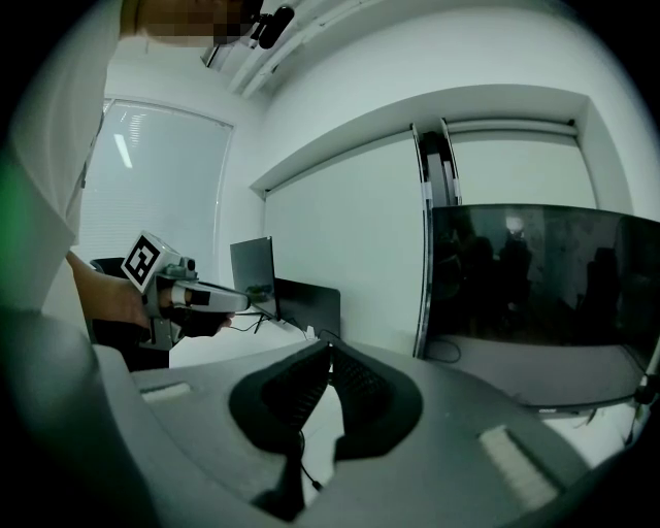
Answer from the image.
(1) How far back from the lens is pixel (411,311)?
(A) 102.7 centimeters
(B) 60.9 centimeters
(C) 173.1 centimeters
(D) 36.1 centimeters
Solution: (B) 60.9 centimeters
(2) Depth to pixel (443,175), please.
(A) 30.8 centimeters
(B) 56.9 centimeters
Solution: (B) 56.9 centimeters
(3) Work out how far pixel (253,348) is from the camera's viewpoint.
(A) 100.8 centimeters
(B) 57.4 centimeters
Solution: (B) 57.4 centimeters
